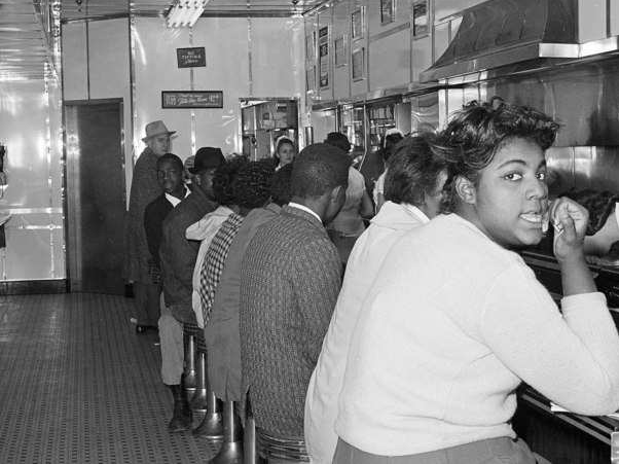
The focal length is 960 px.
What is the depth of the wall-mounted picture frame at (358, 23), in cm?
1013.3
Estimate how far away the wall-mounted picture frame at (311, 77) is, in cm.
1206.2
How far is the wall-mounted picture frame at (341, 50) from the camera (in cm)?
1076.6
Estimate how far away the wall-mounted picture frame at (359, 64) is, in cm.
1010.2
